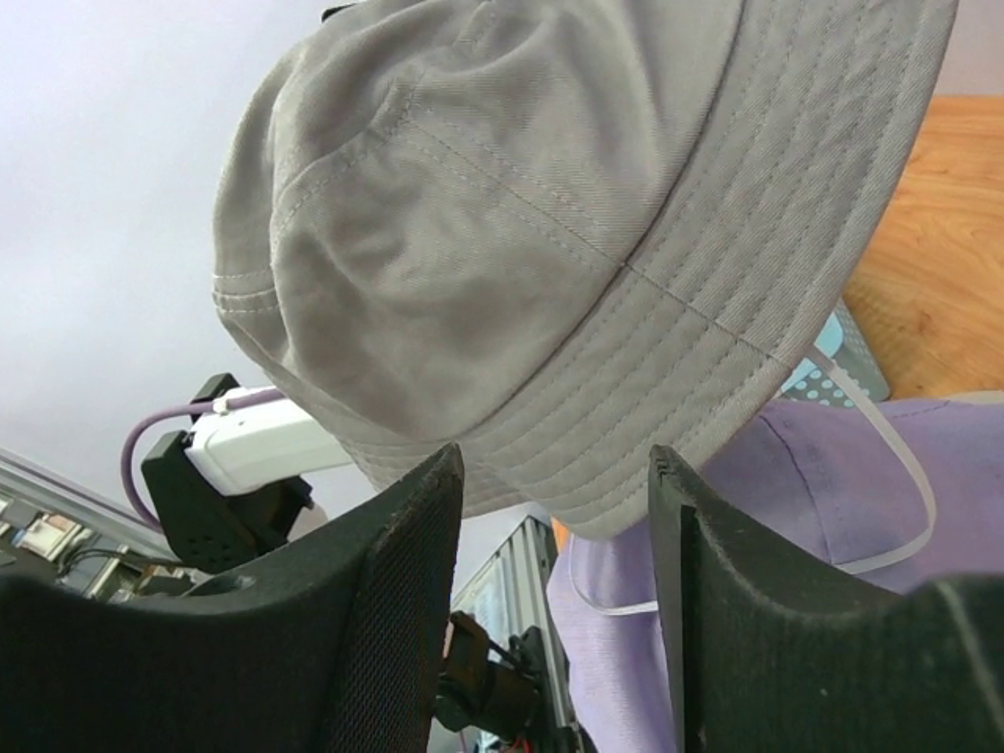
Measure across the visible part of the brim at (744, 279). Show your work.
True span ≈ 4.6 cm
Edge pixels: (655, 221), (819, 329)
Span in pixels = √((819 − 655)² + (329 − 221)²) = 196 px
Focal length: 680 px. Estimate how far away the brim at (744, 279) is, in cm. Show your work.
Distance from the camera = focal length × true span / span in pixels = 680 × 4.6 / 196 = 16.0 cm
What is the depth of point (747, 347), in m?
0.162
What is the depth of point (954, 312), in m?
0.559
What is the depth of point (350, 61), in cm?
16.8
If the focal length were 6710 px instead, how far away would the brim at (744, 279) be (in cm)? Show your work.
Distance from the camera = focal length × true span / span in pixels = 6710 × 4.6 / 196 = 157.5 cm
